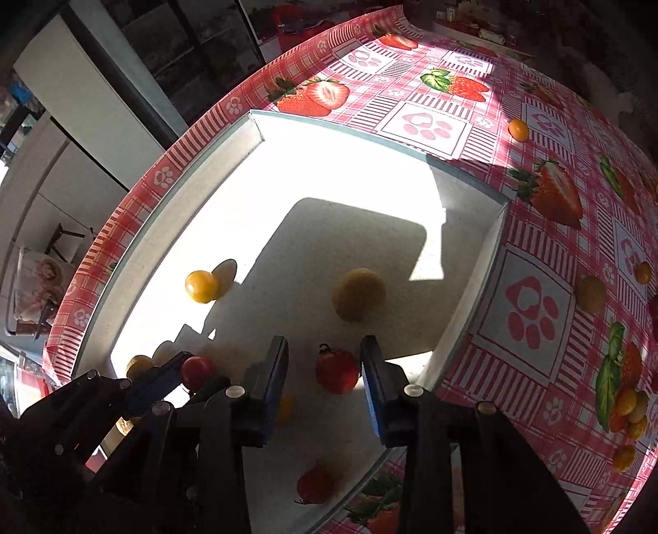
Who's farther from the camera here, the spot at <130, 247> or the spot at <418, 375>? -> The spot at <130, 247>
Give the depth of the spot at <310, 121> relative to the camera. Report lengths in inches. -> 6.1 inches
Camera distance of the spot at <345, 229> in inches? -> 6.0 inches
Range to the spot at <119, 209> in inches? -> 5.8 inches
